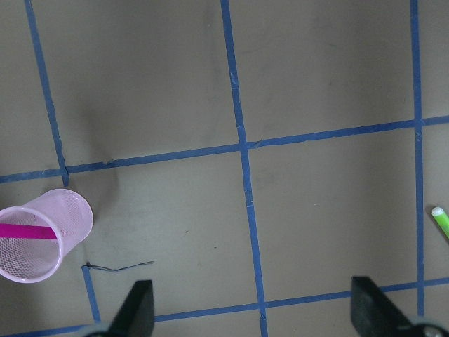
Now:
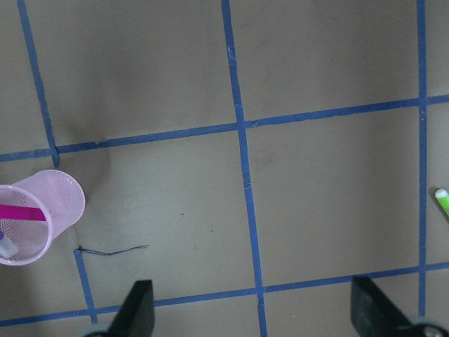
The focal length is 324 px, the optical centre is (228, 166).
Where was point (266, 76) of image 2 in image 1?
[268, 99]
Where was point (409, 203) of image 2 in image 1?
[406, 220]
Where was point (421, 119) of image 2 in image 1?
[417, 139]
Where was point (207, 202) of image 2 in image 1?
[210, 220]
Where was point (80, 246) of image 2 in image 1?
[88, 263]
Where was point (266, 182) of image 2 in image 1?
[268, 201]
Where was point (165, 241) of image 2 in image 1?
[170, 257]
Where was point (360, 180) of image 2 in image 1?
[359, 198]
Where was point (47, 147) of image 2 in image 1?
[57, 167]
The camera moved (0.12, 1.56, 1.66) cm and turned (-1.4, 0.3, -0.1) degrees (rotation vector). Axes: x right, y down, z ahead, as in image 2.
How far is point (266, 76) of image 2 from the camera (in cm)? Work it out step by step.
In image 1: (268, 99)
Lens distortion: small
With the camera's turn undone = (268, 99) rotated by (1.4, -0.3, 0.1) degrees = (267, 91)
Parallax in y = 91 − 76 = 15 px
Pixels from centre = 91 − 166 = -75 px
Depth = (focal length × move down − pixels from centre × move ahead) ÷ parallax = (324 × 1.56 − (-75) × 1.66) ÷ 15 = (505.44 − (-124.5)) ÷ 15 = 629.94 ÷ 15 = 42.0 cm
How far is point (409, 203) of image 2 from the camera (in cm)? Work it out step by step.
In image 1: (406, 220)
Lens distortion: small
With the camera's turn undone = (406, 220) rotated by (1.4, -0.3, 0.1) degrees = (403, 212)
Parallax in y = 212 − 203 = 9 px, too small to triangulate
Depth by eye ≈ 45.0 cm
